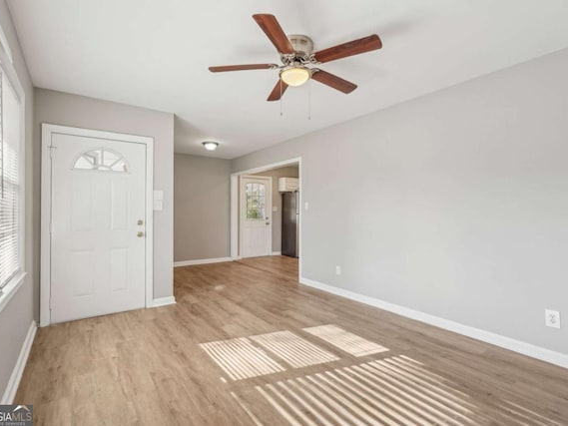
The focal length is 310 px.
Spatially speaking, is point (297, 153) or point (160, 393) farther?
point (297, 153)

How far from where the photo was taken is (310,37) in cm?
230

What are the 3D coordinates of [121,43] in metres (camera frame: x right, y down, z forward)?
(-1.25, -1.31, 2.40)

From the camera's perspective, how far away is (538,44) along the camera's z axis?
7.70ft

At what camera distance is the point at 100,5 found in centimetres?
198

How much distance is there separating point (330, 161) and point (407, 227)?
5.17 feet

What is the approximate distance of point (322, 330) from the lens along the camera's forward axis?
10.3ft

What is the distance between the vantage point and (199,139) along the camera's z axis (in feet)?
17.9

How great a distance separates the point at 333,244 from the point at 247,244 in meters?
3.62

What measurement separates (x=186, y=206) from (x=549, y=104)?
6167 mm

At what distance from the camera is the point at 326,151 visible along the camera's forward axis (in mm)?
4639

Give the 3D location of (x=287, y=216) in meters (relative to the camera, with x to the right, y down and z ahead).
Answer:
(0.11, 0.11, 8.18)

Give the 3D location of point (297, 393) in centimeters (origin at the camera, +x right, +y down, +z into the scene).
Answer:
(9, 120, 206)

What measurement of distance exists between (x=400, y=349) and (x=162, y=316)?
2554 mm

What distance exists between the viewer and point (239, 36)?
2.31 meters

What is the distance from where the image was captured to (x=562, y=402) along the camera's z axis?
1.94 metres

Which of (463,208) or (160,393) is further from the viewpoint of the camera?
(463,208)

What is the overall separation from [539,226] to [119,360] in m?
3.61

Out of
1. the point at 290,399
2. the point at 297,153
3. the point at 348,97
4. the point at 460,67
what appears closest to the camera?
the point at 290,399

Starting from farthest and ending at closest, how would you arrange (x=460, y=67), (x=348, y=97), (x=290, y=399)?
(x=348, y=97) → (x=460, y=67) → (x=290, y=399)

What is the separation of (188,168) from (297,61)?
200 inches

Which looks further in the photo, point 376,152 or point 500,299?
point 376,152

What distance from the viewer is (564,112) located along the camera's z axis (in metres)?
2.40
